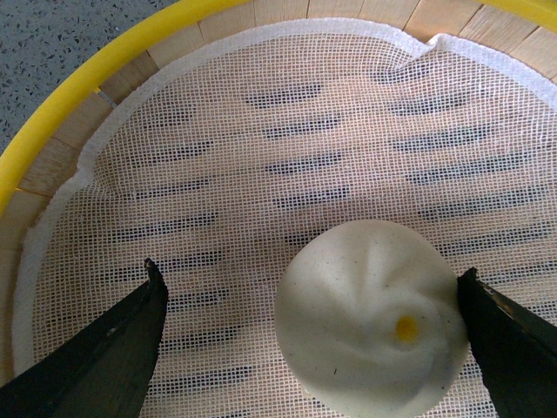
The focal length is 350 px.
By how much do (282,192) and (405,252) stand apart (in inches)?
2.04

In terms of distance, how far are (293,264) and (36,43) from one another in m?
0.17

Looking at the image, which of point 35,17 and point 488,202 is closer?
point 488,202

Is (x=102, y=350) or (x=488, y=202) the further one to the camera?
(x=488, y=202)

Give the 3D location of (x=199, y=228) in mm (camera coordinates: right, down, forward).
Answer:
(-28, 5, 123)

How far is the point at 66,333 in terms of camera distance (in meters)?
0.11

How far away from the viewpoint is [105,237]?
11.5 cm

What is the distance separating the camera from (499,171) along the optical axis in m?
0.13

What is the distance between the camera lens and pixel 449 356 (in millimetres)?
84

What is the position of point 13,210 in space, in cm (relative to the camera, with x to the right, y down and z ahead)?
(-7.2, -0.1, 9.4)

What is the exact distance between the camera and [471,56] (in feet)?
0.40

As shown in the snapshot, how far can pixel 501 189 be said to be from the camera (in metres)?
0.13

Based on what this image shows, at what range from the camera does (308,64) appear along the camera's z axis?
125 mm

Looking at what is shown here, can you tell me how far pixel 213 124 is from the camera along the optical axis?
0.12 metres

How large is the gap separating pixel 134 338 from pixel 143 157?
65 mm

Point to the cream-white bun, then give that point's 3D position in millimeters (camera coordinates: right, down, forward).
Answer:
[370,318], at (22, 25, 83)
